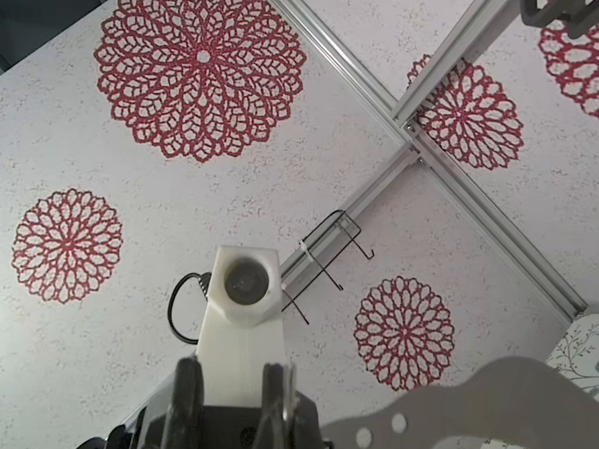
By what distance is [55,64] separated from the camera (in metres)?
0.764

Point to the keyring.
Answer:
(522,398)

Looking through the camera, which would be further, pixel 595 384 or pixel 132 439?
pixel 595 384

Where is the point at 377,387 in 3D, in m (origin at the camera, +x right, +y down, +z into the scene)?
(0.123, 0.240, 0.749)

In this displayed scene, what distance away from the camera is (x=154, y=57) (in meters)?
0.791

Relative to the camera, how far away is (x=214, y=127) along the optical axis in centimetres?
78.4

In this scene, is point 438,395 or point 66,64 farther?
point 66,64

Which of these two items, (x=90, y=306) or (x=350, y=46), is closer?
(x=90, y=306)

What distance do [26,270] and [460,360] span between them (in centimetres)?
70.8

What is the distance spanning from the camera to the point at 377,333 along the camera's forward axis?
0.763m

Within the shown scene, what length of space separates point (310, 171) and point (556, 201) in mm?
384

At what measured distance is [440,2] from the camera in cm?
58.7

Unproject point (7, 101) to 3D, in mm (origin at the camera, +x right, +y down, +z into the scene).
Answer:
(-496, -197, 742)

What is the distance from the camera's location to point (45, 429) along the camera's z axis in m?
0.671

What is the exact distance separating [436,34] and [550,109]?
0.590ft

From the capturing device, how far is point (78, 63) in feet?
2.526

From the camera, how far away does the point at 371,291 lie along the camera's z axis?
774 mm

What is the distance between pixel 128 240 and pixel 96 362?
17.7 cm
